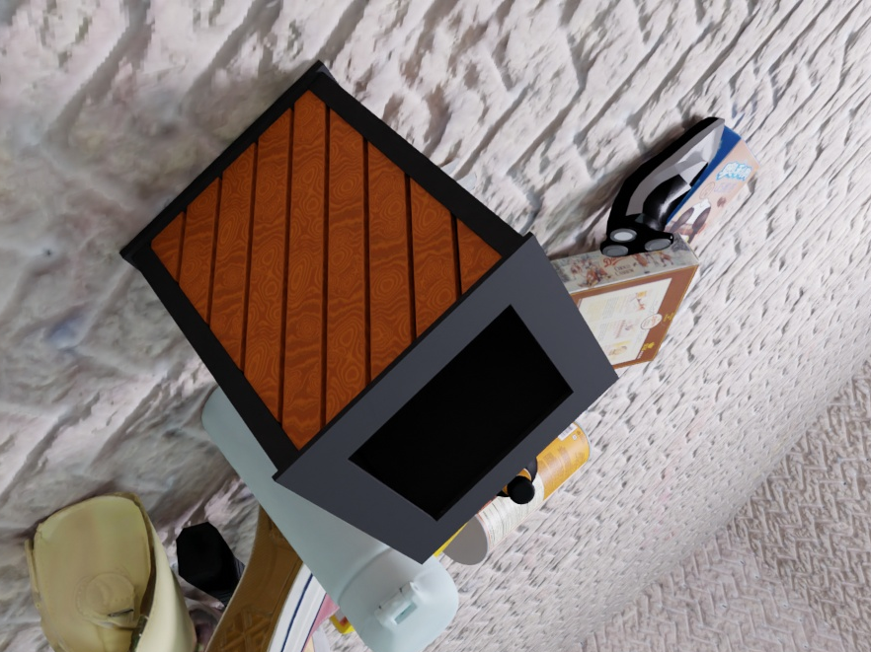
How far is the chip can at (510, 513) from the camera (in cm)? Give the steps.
Edges: (454, 562), (586, 435)
Physical span parallel to the image plane ≈ 19.9 cm
Apparent span = √((586 - 454)² + (562 - 435)²) = 183 px
Focal length ≈ 910 px
Depth = focal length × physical span / apparent span = 910 × 19.9 / 183 = 99.0 cm
